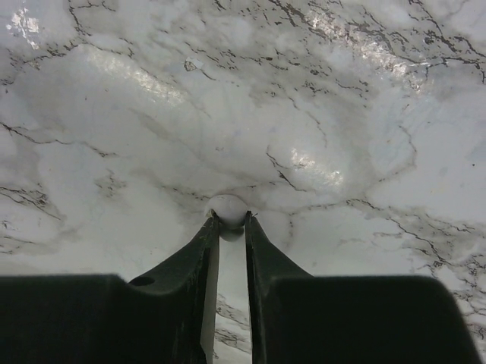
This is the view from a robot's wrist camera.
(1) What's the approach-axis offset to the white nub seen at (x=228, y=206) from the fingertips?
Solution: Approximately 0.8 centimetres.
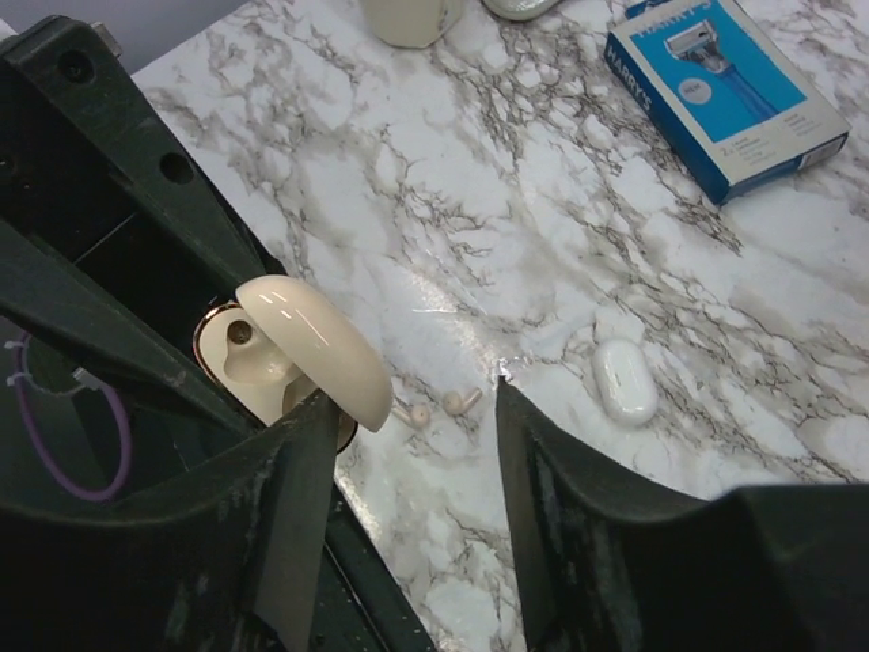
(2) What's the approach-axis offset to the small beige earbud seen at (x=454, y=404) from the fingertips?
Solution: Approximately 14.4 centimetres.
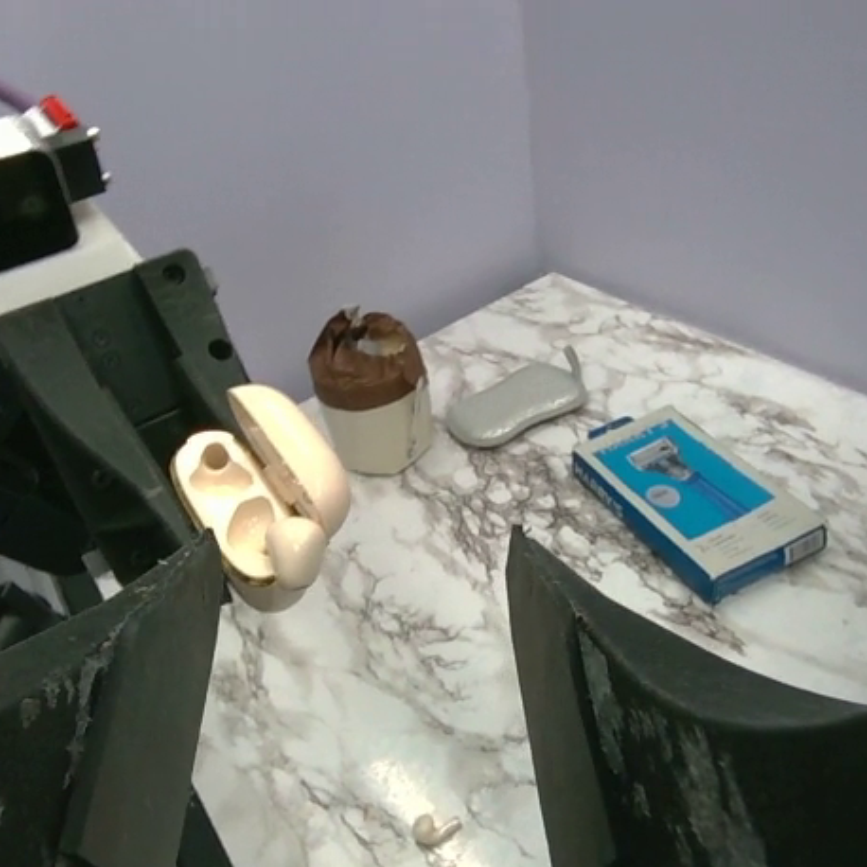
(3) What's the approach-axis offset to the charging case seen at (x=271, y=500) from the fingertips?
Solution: Approximately 3.7 centimetres.
